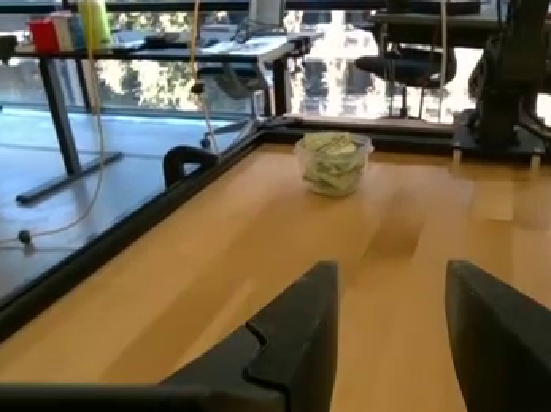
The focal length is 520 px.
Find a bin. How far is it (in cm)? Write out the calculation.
Location: (335, 160)
Opposite edges: (300, 164), (366, 164)
Apparent size = 366 - 300 = 66 px
Physical size ≈ 8.2 cm
Depth = focal length * physical size / apparent size = 520 * 8.2 / 66 = 64.6 cm
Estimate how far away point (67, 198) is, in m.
2.688
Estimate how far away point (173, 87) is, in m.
3.611
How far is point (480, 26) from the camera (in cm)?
109.8
